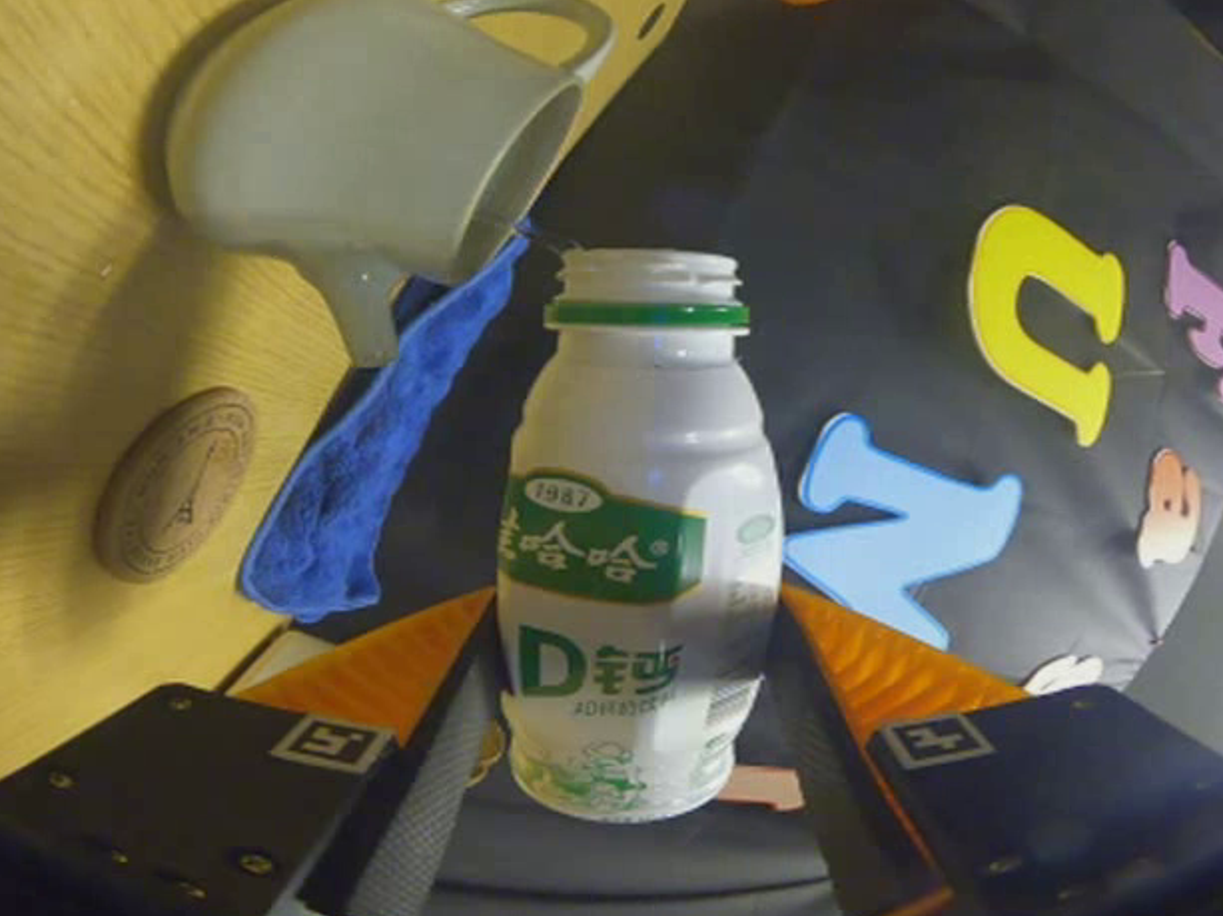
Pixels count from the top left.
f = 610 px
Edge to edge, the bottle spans six centimetres.
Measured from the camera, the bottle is ten centimetres away.
